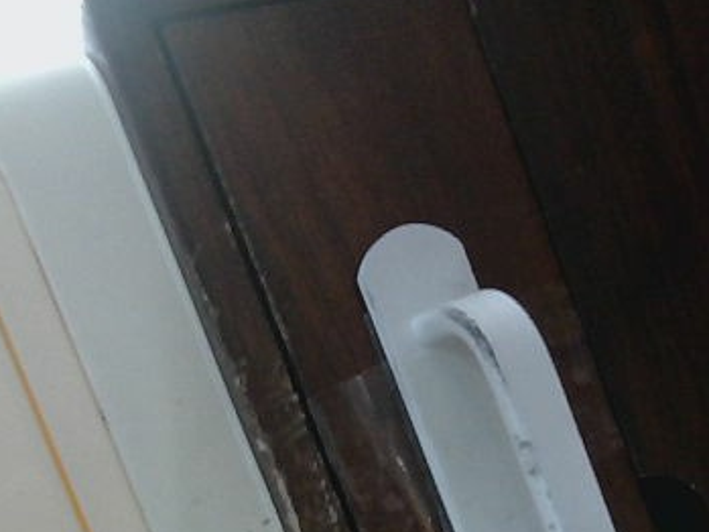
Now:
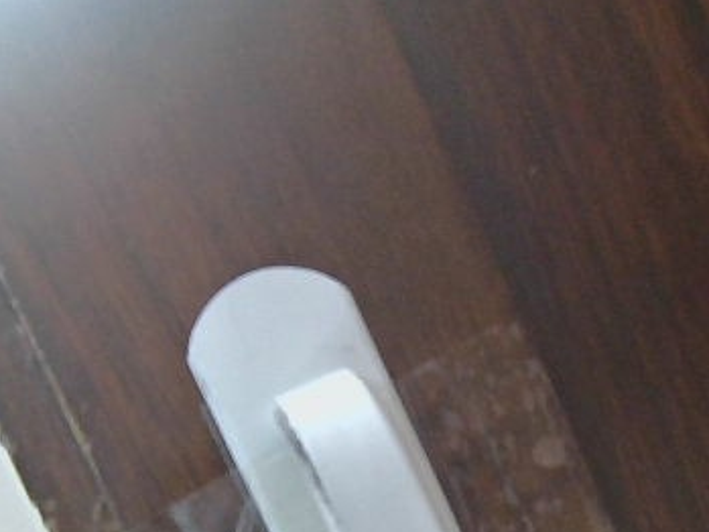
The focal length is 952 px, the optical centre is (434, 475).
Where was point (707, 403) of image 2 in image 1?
[683, 349]
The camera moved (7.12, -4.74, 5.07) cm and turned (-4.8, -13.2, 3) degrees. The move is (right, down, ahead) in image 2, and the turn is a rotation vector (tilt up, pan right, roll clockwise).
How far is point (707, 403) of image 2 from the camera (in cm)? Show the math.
Match in image 1: (683, 349)
Lens distortion: small
With the camera's turn undone = (683, 349) rotated by (4.8, 13.2, -3) degrees = (933, 230)
Parallax in x = 933 - 707 = 226 px
Pixels from centre = 933 - 434 = 499 px
Depth = (focal length * move right - pixels from centre * move ahead) / parallax = (952 * 7.12 - 499 * 5.07) / 226 = (6778.24 - 2529.93) / 226 = 4248.31 / 226 = 18.8 cm
